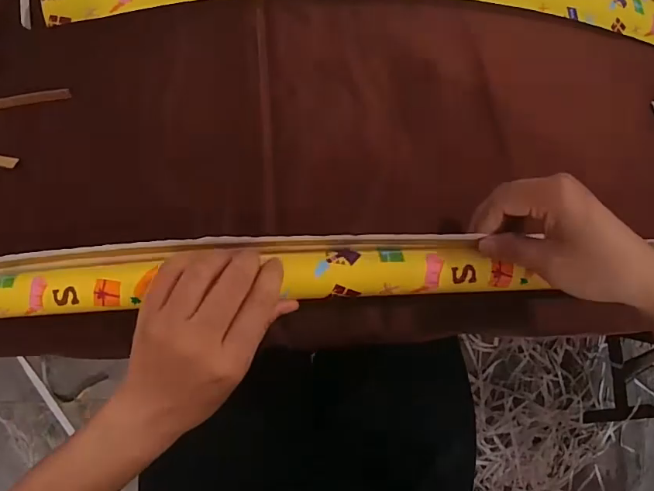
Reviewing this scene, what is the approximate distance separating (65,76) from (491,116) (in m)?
0.338

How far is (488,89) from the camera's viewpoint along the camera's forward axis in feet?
1.220

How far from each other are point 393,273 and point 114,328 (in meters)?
0.189

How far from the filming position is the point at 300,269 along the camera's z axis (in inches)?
11.60

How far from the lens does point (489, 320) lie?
0.344 m

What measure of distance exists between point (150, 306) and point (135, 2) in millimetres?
244

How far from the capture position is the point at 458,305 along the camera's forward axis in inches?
13.08

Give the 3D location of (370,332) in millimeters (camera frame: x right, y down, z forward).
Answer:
(31, 59, 329)

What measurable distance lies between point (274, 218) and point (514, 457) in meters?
1.036

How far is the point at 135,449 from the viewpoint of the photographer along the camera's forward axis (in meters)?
0.258

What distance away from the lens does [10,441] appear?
3.120 ft

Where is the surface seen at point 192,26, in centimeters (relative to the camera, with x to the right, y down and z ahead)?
(-9.6, -17.9, 34.3)

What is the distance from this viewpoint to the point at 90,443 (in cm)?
25.8

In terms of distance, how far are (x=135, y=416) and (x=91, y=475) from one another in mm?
59

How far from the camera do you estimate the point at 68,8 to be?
307 mm

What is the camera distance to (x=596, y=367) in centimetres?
115.6

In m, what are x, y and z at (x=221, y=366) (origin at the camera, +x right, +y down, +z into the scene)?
(-0.055, 0.065, 0.244)

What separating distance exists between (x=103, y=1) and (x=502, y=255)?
13.50 inches
